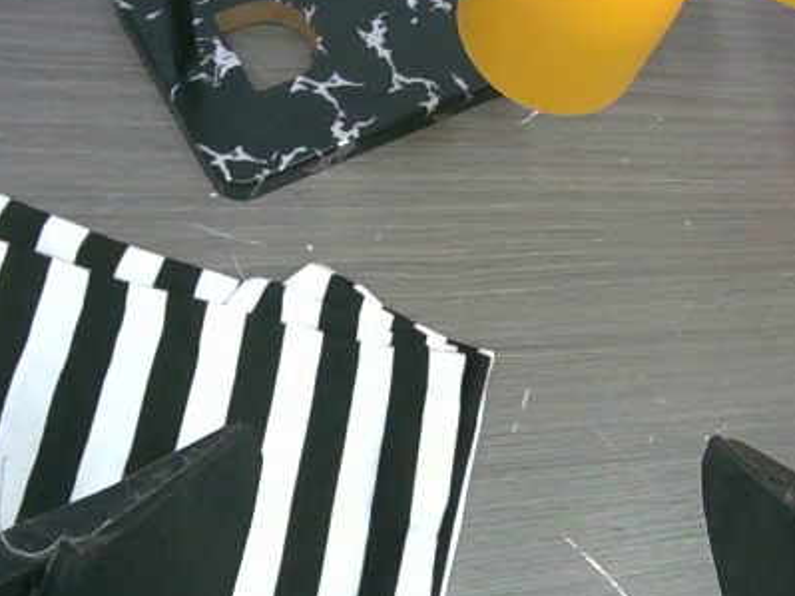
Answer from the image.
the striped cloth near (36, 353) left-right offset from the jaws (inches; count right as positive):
-8.1
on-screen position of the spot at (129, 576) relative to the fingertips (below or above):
below
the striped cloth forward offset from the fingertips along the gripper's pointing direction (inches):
5.6
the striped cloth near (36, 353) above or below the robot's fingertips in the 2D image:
above
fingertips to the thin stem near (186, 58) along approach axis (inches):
10.8
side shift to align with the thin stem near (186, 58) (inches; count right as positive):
-5.9
